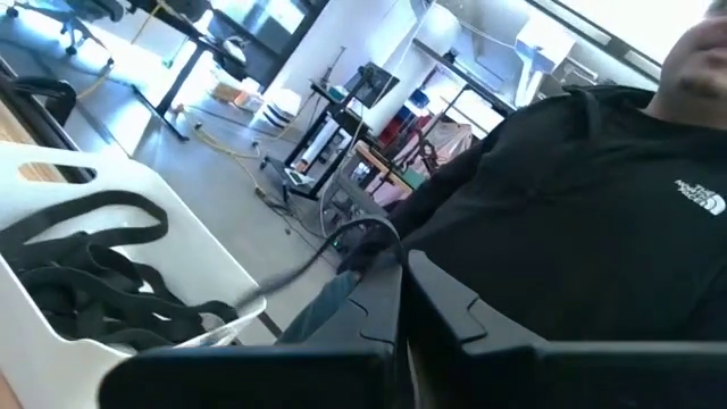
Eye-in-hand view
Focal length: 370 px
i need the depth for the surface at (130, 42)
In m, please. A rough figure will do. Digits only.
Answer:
3.4
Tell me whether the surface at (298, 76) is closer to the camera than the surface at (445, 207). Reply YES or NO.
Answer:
NO.
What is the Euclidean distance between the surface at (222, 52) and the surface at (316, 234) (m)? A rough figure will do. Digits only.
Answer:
1.8
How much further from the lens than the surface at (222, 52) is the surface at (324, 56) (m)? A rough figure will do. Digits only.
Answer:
2.0
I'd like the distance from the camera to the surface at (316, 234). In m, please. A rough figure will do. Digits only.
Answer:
3.2
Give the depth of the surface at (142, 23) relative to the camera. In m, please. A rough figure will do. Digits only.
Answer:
3.3
